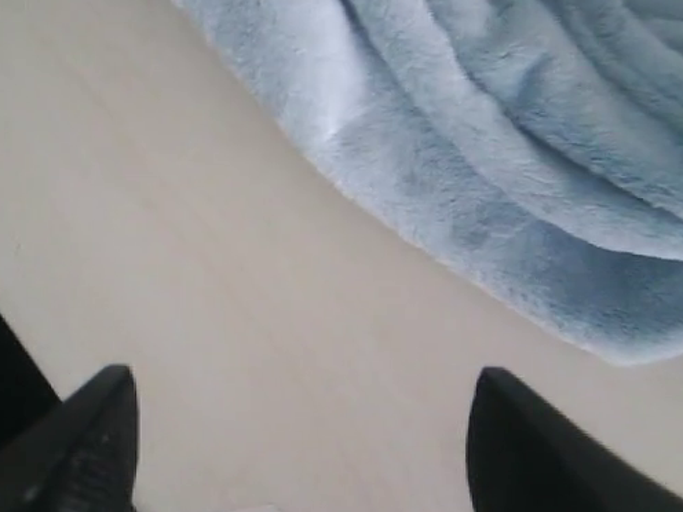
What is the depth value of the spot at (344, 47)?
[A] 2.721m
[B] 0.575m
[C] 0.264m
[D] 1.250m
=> [C] 0.264m
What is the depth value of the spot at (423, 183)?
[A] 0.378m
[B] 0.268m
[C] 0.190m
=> [B] 0.268m
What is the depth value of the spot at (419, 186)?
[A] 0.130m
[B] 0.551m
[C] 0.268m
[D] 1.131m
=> [C] 0.268m
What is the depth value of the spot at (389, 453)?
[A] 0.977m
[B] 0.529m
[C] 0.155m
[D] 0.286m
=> [D] 0.286m
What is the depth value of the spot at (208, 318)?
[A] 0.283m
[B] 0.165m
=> [A] 0.283m
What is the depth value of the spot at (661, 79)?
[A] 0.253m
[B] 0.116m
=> [A] 0.253m
